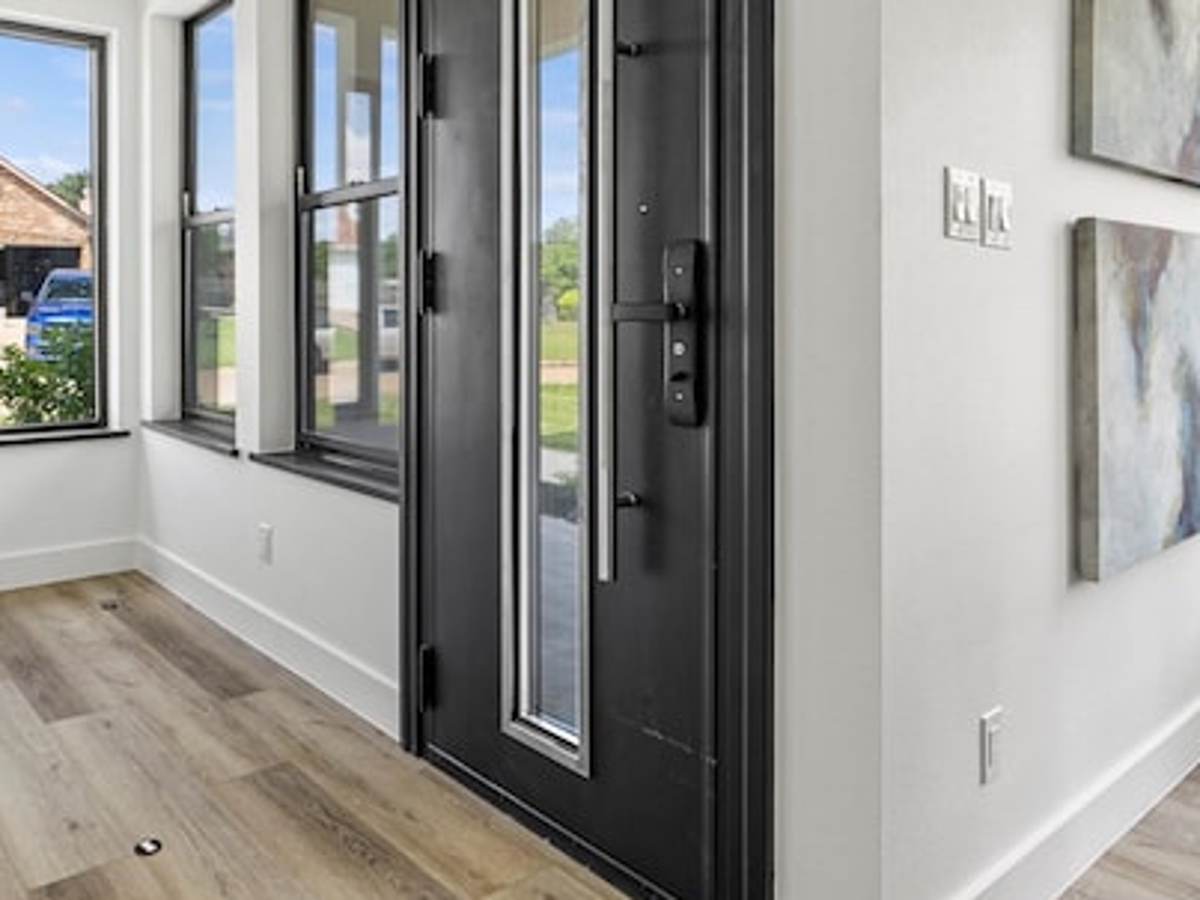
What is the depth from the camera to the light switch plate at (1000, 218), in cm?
176.7
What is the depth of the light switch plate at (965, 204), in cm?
168.5
